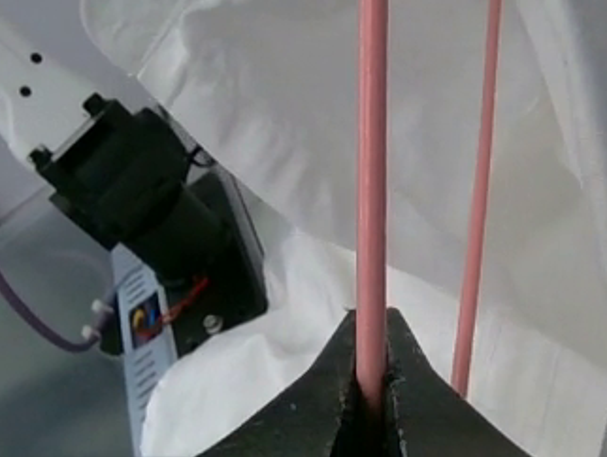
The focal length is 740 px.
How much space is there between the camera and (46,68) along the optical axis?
47.3 centimetres

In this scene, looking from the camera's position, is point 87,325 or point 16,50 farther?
point 87,325

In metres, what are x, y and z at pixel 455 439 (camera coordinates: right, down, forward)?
(0.018, 0.024, 0.084)

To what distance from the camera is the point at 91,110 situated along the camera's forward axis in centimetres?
48.6

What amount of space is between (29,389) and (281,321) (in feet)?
0.888

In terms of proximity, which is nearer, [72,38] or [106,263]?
[106,263]

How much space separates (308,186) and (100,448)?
381 mm

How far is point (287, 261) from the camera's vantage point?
0.502 metres

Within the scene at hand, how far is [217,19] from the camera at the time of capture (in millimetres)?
200

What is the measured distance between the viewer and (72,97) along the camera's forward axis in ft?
1.579

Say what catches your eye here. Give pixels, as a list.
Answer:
- hanger [374, 50]

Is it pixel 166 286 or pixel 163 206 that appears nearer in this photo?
pixel 163 206

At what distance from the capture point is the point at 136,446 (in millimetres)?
498

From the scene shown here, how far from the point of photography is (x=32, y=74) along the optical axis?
470 millimetres

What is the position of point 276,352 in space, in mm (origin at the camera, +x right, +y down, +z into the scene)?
(-14, 66, 404)

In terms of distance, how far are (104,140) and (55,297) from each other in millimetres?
250

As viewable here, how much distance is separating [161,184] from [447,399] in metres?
0.437

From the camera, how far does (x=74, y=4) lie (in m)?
0.763
